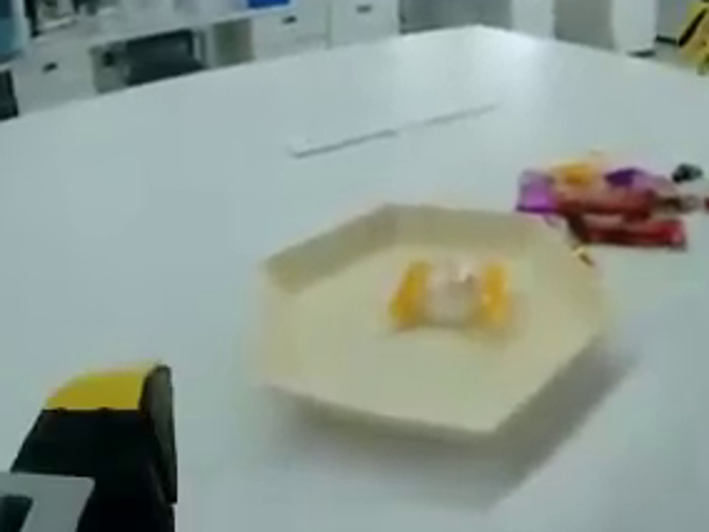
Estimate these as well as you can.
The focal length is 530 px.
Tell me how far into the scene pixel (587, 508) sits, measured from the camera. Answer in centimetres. Estimated at 20 centimetres.
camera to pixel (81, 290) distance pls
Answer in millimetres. The depth is 397 millimetres.
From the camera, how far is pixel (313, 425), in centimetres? Approximately 27 centimetres.
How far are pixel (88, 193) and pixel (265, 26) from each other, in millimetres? Roughly 2027 millimetres in a straight line.
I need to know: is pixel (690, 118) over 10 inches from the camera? Yes.
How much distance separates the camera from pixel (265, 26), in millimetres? That's 2304 millimetres.
